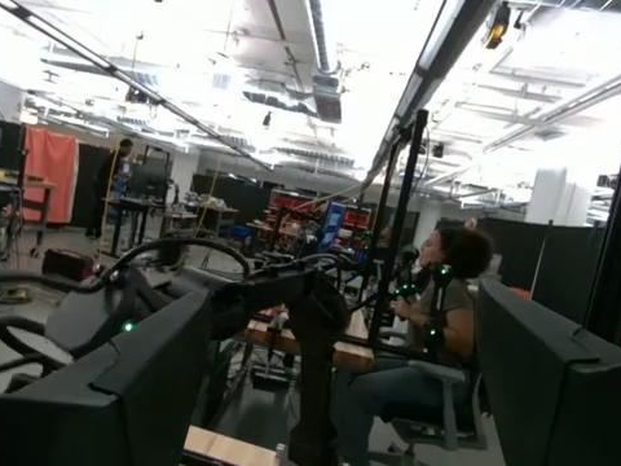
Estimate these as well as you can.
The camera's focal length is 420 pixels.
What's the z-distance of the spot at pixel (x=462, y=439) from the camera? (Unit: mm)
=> 1899 mm
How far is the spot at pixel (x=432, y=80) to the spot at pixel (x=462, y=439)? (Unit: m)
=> 2.052 m
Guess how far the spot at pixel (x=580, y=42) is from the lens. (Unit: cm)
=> 337.9 cm
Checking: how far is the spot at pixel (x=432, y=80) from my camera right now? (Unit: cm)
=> 271.7 cm
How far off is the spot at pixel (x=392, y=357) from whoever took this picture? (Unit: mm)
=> 1886 mm
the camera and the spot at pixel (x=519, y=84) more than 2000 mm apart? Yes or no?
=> Yes
